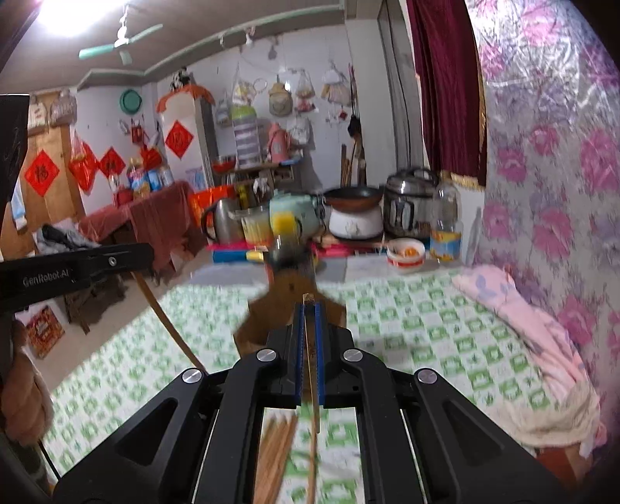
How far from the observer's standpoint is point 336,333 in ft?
0.32

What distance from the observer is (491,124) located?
0.40 meters

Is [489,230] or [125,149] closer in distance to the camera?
[489,230]

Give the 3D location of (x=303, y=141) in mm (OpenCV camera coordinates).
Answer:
(-64, -1036, 2159)

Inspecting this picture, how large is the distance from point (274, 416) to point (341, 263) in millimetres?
572

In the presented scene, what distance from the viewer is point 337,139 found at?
2199 mm

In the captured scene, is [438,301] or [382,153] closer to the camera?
[438,301]

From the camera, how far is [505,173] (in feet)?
1.35

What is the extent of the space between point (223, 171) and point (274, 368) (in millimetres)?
2283

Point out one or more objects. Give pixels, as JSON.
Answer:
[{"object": "thin wooden chopstick", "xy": [310, 365]}]

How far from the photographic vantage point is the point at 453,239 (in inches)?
24.24

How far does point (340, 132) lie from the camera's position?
85.11 inches

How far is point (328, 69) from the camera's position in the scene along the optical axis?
73.52 inches

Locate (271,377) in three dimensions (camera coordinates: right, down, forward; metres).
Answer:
(-0.013, 0.044, 0.073)

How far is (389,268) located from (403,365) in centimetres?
37.7

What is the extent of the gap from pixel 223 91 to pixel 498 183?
2.69m

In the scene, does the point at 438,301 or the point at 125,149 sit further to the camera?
the point at 125,149

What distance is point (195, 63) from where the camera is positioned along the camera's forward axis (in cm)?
194.7
